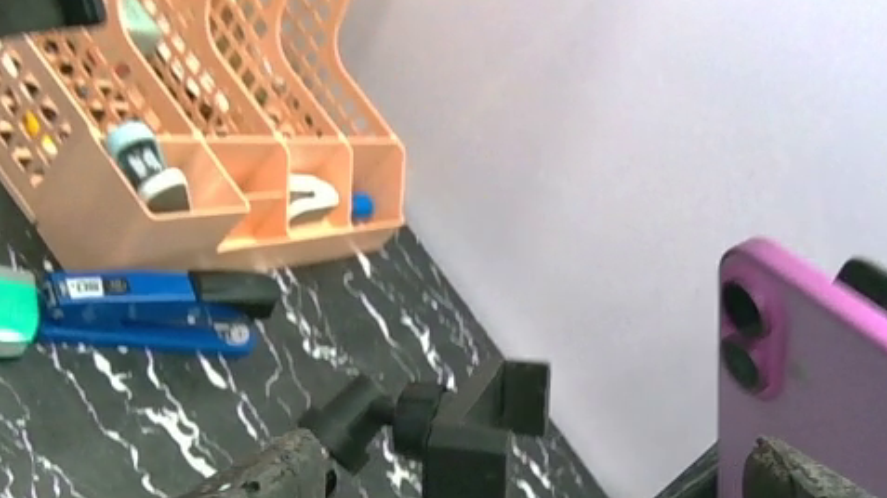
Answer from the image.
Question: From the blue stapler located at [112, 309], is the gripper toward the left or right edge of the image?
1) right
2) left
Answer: 1)

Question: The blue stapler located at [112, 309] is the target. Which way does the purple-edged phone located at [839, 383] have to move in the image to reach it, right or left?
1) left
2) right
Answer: 1)

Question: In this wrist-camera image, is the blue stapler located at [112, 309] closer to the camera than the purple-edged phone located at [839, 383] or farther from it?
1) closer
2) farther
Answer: 2)

